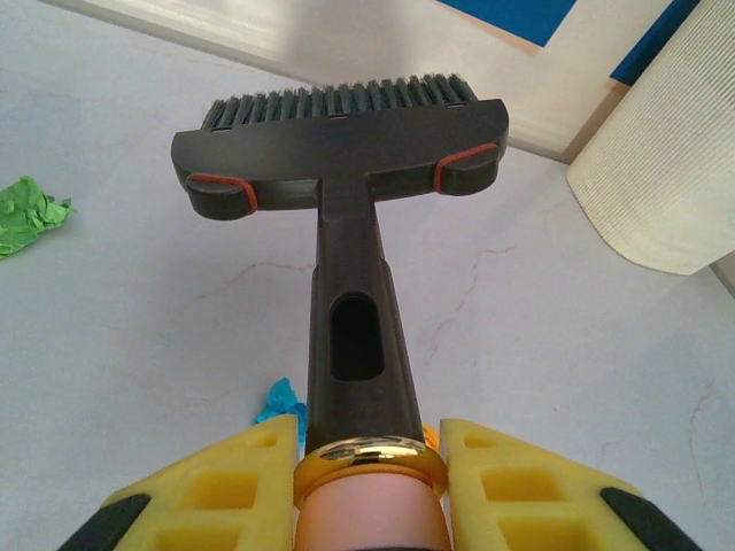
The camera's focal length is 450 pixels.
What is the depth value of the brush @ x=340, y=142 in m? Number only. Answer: 0.179
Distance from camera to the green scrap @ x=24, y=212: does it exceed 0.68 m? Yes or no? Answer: No.
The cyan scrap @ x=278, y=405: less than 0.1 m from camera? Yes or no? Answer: No.
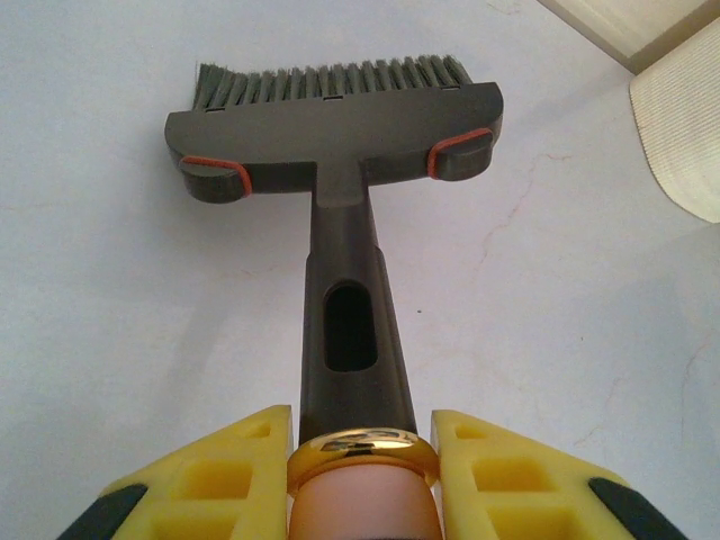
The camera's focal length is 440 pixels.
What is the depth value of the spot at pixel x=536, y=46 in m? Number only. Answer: 0.474
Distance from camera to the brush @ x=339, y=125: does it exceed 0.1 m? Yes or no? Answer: Yes.
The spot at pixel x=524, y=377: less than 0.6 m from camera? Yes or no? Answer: Yes.
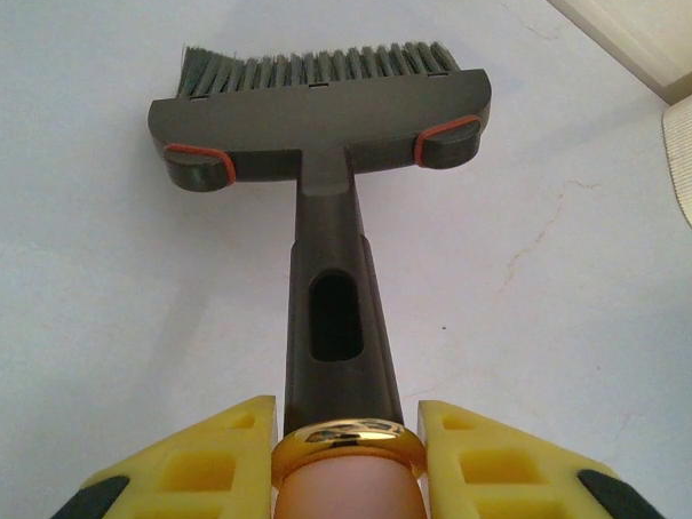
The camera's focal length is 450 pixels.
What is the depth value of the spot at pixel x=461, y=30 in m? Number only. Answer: 0.386
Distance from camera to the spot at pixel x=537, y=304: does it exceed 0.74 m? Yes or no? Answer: No.
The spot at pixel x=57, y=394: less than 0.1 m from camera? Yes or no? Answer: No.
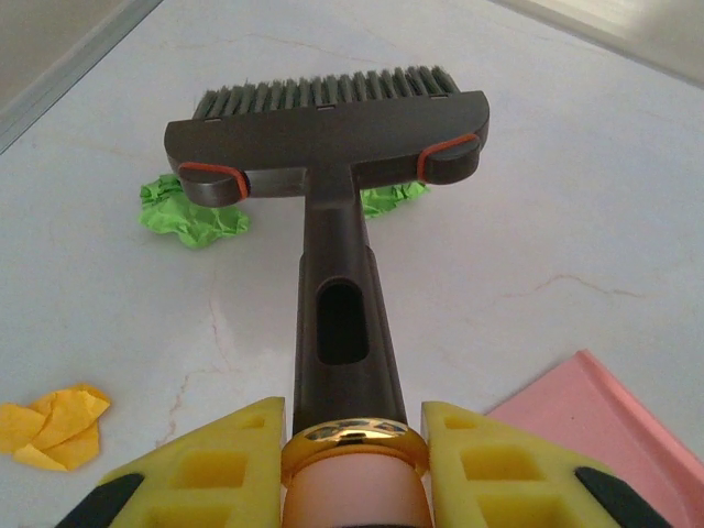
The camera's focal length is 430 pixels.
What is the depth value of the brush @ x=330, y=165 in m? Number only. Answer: 0.161
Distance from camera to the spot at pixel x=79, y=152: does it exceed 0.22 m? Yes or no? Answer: Yes.
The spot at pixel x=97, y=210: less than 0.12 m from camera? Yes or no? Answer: No.
